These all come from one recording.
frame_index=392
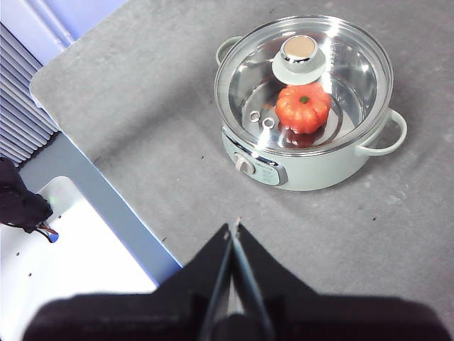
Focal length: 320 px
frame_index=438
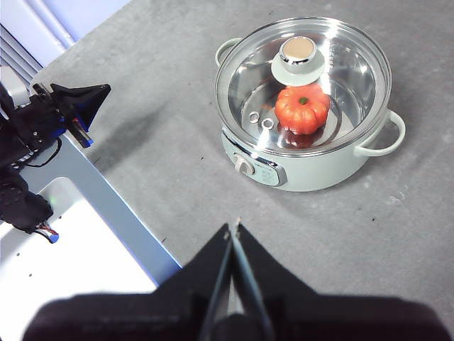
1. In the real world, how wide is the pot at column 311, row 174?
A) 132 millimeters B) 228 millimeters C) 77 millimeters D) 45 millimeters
B) 228 millimeters
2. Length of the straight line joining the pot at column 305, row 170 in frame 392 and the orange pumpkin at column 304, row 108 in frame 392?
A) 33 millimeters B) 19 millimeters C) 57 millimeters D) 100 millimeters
D) 100 millimeters
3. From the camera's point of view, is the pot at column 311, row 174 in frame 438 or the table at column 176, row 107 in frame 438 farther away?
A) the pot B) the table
B) the table
